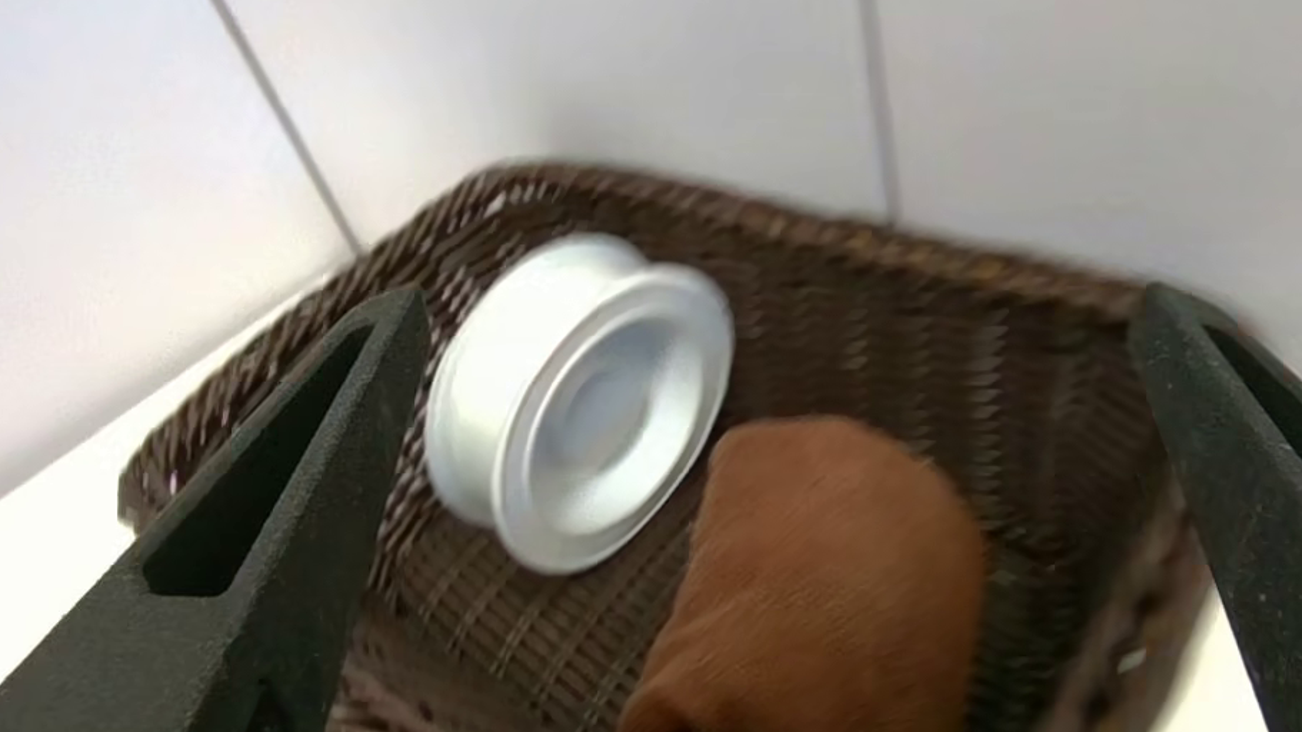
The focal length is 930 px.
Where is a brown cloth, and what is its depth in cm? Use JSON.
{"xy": [799, 699], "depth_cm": 20.5}
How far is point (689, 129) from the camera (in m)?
0.321
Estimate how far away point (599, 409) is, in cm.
31.0
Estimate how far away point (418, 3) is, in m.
0.385
